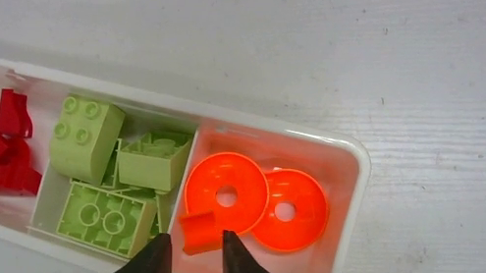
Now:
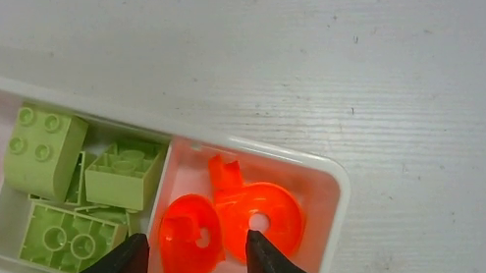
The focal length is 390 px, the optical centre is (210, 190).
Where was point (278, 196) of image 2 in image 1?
[302, 182]
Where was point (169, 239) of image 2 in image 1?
[194, 222]
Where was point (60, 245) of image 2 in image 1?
[93, 221]
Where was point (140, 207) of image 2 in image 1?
[168, 188]
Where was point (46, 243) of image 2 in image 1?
[82, 218]
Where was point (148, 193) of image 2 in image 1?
[176, 177]
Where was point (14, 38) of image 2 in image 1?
[66, 44]
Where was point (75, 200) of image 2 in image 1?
[110, 184]
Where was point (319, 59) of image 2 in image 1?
[348, 51]
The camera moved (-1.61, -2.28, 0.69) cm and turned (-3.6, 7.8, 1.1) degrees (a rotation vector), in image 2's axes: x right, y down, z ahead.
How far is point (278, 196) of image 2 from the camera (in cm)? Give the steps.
Same point in image 1: (302, 182)
Lens distortion: small
With the camera's turn undone = (302, 182) rotated by (3.6, -7.8, -1.1) degrees = (247, 157)
Parallax in y = 157 - 196 = -39 px
Pixels from centre = 157 - 190 = -33 px
Depth = (focal length · move down - pixels from centre · move ahead) / parallax = (390 · (-2.28) - (-33) · 0.69) / (-39) = (-889.2 - (-22.77)) / (-39) = -866.43 / (-39) = 22.2 cm
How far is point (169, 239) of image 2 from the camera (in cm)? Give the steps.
Same point in image 1: (194, 222)
Lens distortion: small
With the camera's turn undone = (194, 222) rotated by (3.6, -7.8, -1.1) degrees = (141, 199)
Parallax in y = 199 - 239 = -40 px
Pixels from centre = 199 - 190 = 9 px
Depth = (focal length · move down - pixels from centre · move ahead) / parallax = (390 · (-2.28) - 9 · 0.69) / (-40) = (-889.2 - 6.21) / (-40) = -895.41 / (-40) = 22.4 cm
